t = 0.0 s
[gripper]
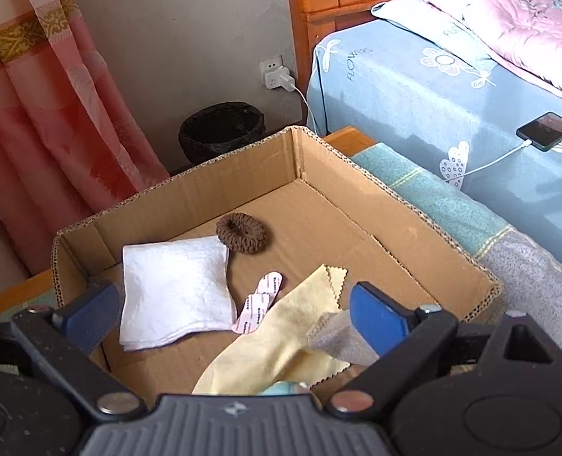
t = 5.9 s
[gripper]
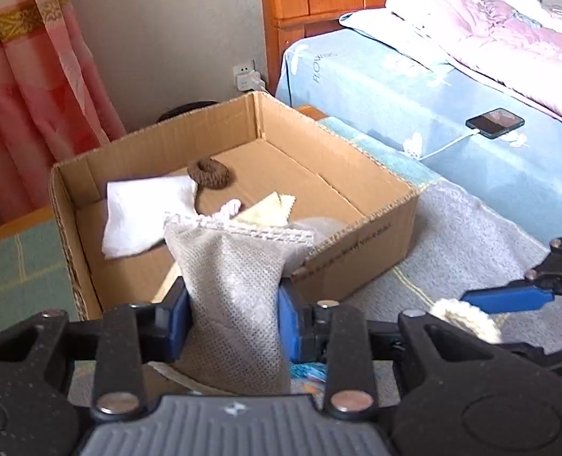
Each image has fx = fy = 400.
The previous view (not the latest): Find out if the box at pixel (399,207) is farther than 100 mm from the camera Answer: Yep.
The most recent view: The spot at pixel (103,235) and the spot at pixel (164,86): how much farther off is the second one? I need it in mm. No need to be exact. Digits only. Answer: 830
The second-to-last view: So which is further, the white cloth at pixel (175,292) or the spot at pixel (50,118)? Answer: spot at pixel (50,118)
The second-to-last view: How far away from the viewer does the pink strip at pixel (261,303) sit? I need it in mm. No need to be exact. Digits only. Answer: 294
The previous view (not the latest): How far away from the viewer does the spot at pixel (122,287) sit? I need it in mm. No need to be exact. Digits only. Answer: 329
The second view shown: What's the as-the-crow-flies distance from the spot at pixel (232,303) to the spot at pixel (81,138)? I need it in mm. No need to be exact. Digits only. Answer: 759
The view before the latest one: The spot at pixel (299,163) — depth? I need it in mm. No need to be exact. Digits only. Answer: 399
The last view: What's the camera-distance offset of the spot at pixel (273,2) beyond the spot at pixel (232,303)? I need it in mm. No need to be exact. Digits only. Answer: 917
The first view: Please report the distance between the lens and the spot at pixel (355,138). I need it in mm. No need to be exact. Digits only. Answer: 477
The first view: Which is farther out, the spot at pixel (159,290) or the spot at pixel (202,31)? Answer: spot at pixel (202,31)
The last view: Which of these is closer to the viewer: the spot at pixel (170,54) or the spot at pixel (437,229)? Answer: spot at pixel (437,229)
